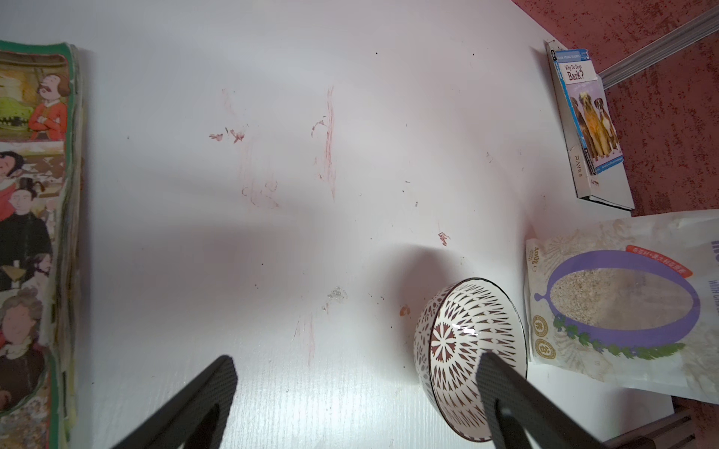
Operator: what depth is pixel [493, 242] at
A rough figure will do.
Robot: 33cm.
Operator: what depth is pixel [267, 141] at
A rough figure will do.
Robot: 22cm.
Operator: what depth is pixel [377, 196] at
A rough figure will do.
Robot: 26cm.
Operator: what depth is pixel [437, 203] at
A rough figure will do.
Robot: 30cm.
